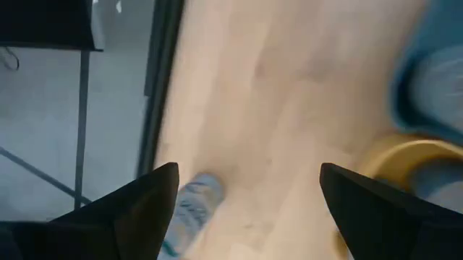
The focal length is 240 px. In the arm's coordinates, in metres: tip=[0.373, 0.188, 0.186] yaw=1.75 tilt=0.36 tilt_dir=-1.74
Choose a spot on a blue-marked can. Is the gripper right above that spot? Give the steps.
Blue-marked can: pixel (200, 196)
Spot straight below the gripper: (294, 114)
Error right in the picture ≈ -0.106 m
Error up in the picture ≈ -0.101 m
Picture right, in the arm's axes = (cos(yaw), sin(yaw)) = (cos(1.75), sin(1.75)) = (-0.178, 0.984)
Picture up, in the arm's axes = (-sin(yaw), cos(yaw)) = (-0.984, -0.178)
Move = error right × picture right + error up × picture up = -0.106 × (-0.178, 0.984) + (-0.101) × (-0.984, -0.178) = (0.118, -0.086) m
New position = tip + move = (0.373, 0.188) + (0.118, -0.086) = (0.491, 0.102) m
Distance to move = √(0.118² + (-0.086)²) = 0.146 m
Lined up (within 0.02 m)? 0.146 ≥ 0.02, so no
